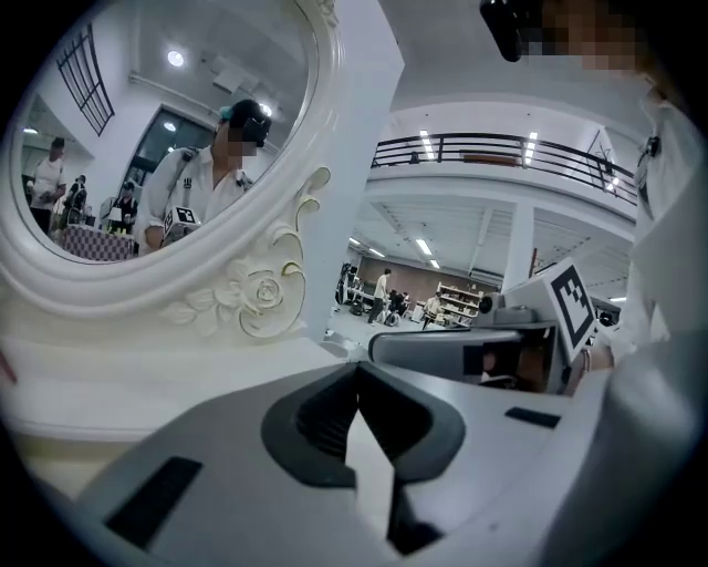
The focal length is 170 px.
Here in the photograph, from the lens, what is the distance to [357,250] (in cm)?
461.6

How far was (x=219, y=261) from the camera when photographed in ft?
0.55

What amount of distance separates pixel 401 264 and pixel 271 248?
189.52 inches

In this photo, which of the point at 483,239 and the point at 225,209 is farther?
the point at 483,239

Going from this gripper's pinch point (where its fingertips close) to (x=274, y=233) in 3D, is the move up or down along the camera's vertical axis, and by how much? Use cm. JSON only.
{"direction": "up", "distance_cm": 12.6}

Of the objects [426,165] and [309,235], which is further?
[426,165]

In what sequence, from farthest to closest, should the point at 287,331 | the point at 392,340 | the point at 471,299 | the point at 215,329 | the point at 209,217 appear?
the point at 471,299 → the point at 287,331 → the point at 215,329 → the point at 209,217 → the point at 392,340

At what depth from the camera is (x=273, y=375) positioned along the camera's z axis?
0.20m

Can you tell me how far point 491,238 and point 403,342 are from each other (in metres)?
3.94

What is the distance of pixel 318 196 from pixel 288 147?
4.43 inches

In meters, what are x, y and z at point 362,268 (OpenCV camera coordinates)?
(0.214, -0.461, 4.959)

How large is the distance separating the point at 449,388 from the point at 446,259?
189.52 inches

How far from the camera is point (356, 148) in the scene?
34.7 centimetres

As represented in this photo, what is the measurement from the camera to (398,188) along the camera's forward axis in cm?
224.8

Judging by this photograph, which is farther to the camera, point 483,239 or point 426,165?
point 483,239

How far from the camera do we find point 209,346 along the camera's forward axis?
0.18 metres

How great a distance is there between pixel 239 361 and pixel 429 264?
4.83 m

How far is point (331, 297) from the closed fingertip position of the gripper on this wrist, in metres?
0.33

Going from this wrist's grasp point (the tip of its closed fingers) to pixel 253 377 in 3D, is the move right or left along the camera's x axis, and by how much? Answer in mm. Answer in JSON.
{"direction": "left", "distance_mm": 137}

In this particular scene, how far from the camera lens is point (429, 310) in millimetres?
4135

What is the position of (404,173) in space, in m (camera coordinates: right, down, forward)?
(0.716, -1.614, 2.127)

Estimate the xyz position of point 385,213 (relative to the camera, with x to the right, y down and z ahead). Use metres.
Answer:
(0.628, -1.464, 3.272)

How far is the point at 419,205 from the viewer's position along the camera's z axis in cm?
265.5

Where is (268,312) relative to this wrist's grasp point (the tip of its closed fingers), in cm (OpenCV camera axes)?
(-14.5, -0.8, 13.5)

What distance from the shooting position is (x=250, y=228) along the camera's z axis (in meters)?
0.19

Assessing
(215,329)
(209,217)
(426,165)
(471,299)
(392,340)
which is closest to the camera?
(392,340)

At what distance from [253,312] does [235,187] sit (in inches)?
6.83
